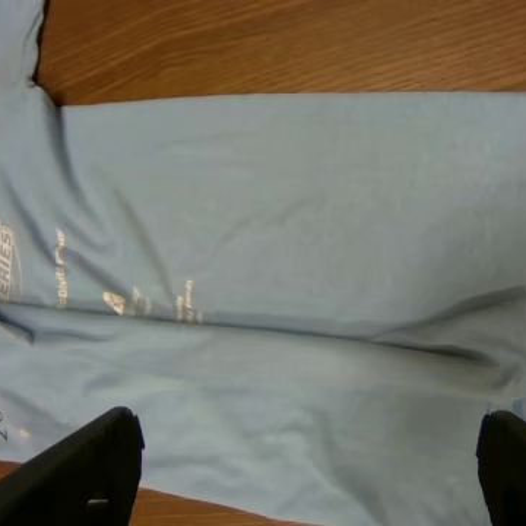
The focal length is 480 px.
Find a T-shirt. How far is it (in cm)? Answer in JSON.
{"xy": [278, 269], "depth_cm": 33.5}
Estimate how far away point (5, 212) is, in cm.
39.2
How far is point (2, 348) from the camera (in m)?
0.398
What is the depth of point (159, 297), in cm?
36.0
